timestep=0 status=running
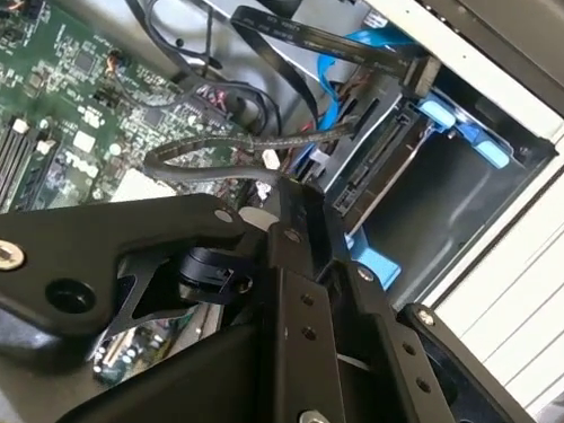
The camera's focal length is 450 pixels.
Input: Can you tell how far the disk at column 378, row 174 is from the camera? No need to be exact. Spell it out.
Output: Twenty-one centimetres.
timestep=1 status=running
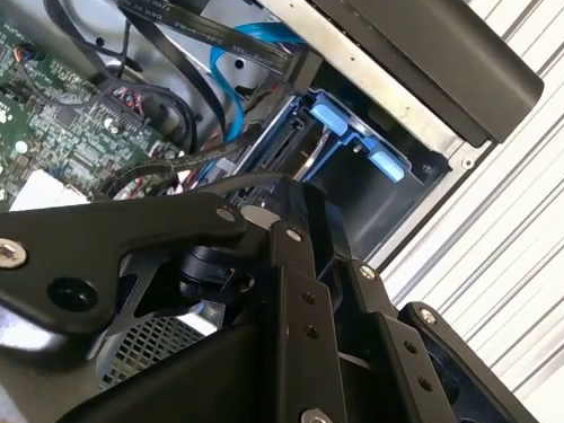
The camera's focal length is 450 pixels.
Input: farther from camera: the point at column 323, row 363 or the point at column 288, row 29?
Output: The point at column 288, row 29.
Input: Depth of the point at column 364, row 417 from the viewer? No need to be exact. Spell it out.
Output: Eight centimetres.
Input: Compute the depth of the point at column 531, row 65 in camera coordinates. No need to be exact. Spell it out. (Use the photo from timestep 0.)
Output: Seventeen centimetres.
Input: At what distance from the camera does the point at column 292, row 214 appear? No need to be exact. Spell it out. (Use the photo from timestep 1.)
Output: Fourteen centimetres.
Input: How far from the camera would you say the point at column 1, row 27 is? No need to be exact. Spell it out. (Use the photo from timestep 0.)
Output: Thirty-one centimetres.
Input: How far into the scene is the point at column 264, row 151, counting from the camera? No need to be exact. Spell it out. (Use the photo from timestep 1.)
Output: Nineteen centimetres.
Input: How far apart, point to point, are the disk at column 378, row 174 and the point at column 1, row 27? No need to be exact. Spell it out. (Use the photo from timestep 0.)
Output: Twenty-eight centimetres.
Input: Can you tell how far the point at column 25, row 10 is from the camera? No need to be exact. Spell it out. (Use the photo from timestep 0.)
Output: Thirty-one centimetres.
